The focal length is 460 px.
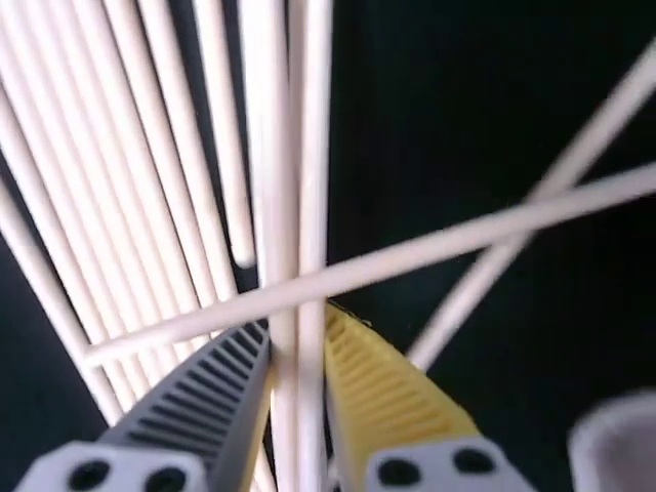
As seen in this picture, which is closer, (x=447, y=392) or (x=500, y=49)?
(x=500, y=49)

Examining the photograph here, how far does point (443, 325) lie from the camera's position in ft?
0.425

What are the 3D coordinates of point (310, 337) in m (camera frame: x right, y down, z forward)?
(-0.002, 0.024, 0.113)

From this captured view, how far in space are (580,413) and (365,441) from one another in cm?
9.3

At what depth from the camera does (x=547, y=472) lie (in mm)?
153

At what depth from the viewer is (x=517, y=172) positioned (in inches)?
4.45

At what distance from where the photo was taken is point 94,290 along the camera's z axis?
5.31 inches

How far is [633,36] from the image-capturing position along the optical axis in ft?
0.328

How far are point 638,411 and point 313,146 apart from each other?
126 millimetres

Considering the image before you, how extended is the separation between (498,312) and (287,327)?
5.9 cm

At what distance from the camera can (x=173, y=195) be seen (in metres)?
0.118

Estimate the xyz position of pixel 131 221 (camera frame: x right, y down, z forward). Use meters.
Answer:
(-0.048, -0.005, 0.121)

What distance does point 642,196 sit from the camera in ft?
0.374

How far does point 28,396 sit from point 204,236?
0.272 feet

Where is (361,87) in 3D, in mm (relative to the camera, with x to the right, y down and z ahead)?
(10, -35, 106)

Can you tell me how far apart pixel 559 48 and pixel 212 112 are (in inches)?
3.10

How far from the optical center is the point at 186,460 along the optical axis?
0.072m

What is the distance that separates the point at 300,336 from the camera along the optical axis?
113 millimetres
